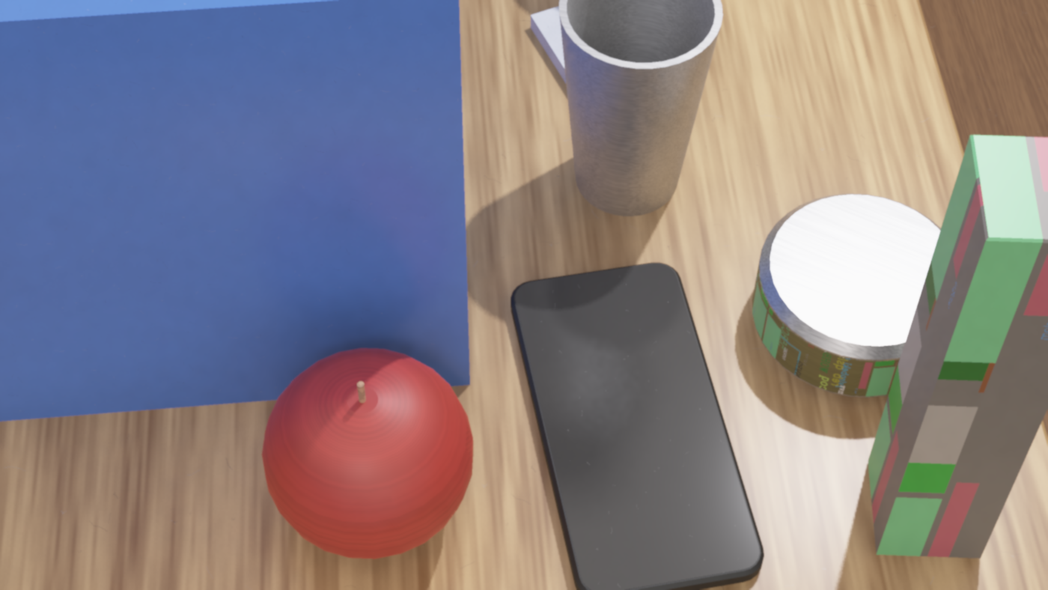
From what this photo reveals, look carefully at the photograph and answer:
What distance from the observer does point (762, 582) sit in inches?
26.79

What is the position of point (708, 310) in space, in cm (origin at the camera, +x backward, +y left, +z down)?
(-75.6, -7.8, 0.6)

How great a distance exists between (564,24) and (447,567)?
0.715 feet

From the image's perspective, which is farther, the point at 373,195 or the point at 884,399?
the point at 884,399

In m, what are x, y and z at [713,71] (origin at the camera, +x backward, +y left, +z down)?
(-0.838, -0.089, -0.105)

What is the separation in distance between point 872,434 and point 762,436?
4.4cm

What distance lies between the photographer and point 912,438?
0.626 m

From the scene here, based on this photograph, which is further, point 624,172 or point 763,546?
point 624,172

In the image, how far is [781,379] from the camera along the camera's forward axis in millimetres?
735

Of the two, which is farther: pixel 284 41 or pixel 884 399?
pixel 884 399

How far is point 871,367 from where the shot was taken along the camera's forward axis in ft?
2.324

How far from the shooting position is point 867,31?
855mm

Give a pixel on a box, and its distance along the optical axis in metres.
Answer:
[969, 361], 0.581 metres

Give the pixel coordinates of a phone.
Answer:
(633, 433)

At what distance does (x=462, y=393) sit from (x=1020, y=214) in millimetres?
269

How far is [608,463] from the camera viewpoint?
2.302ft

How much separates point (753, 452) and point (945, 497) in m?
0.089

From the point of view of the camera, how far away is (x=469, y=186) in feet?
2.610

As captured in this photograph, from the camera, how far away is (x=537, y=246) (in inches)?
30.54
